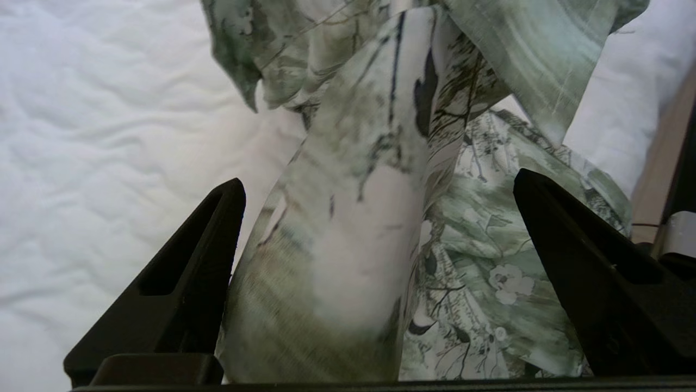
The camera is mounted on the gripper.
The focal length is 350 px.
Is the spot at 126,175 in excess of 70 cm from the lens? True or false?
False.
What's the depth to the spot at 36,36? No need to be exact.
49 cm.
does the camera sit more than 25 cm from the spot at 161,100
True or false?
True.
Which one is less deep in the scene, the spot at 519,269 or the spot at 643,130?
The spot at 519,269.
Tell me the distance between the camera and the spot at 253,148. No need to be exact.
40 cm.
What distance is the spot at 105,169 from the camera at? No need to be exact.
42 cm.
The spot at 253,148 from the spot at 643,130, distance? No need to be exact.
44 cm.
